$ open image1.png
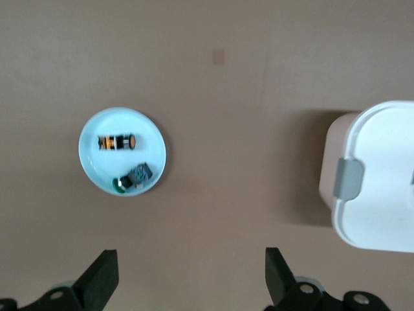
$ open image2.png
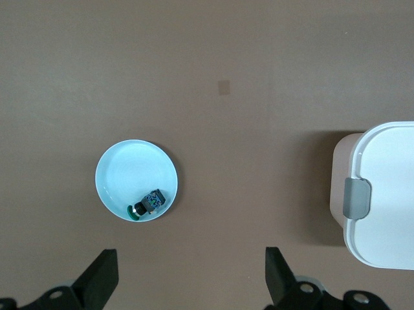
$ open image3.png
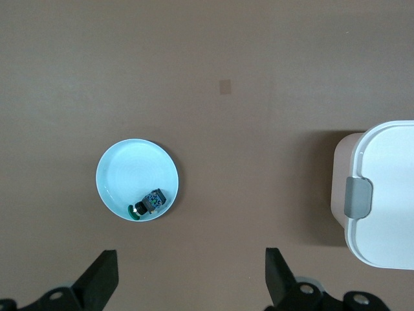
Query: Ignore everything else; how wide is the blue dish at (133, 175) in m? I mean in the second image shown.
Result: 0.188
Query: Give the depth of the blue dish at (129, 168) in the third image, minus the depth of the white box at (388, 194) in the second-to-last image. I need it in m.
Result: 0.183
